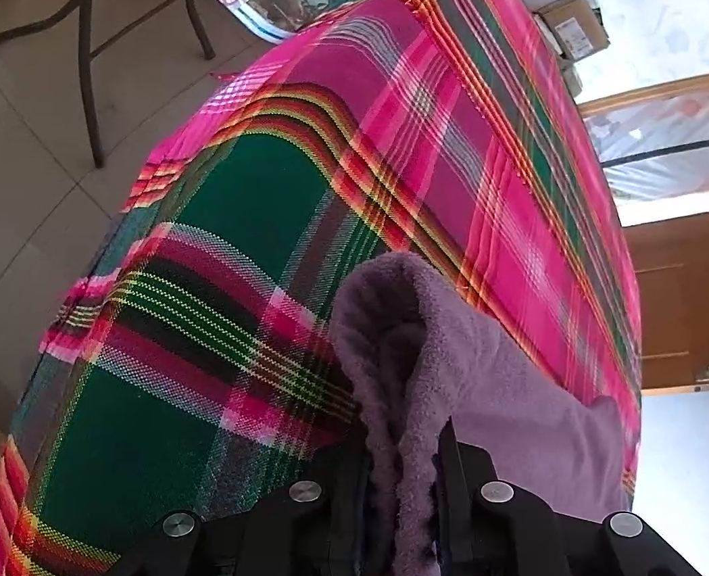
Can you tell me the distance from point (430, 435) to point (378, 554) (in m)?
0.03

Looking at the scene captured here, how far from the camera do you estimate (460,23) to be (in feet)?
0.73

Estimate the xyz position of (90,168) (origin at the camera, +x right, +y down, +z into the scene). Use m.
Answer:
(-0.504, -0.224, 0.651)

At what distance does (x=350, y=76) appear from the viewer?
0.465 feet

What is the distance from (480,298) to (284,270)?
0.11 meters

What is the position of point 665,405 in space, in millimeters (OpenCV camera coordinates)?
(1245, 475, 1293)

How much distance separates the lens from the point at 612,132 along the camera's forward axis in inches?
60.03

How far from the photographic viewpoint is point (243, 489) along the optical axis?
9.4cm

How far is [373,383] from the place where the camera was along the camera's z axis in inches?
4.20

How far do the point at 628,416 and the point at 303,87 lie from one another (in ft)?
2.02

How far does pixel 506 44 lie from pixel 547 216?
155mm

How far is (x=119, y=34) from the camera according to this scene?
1.947 ft

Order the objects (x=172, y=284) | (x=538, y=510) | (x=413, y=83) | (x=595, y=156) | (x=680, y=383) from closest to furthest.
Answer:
(x=538, y=510) → (x=172, y=284) → (x=413, y=83) → (x=595, y=156) → (x=680, y=383)

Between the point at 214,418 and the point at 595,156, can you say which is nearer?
the point at 214,418

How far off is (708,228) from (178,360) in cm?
219.4

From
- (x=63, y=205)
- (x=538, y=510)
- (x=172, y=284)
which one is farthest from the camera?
(x=63, y=205)

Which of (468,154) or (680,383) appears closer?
(468,154)

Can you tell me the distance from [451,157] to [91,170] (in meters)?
0.73

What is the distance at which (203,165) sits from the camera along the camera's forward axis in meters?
0.11

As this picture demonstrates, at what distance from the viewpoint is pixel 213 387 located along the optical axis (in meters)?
0.09

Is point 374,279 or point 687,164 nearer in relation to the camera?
point 374,279

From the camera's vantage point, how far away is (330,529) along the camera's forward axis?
2.76 inches

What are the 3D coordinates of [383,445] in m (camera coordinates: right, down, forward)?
(0.006, 0.038, 0.095)
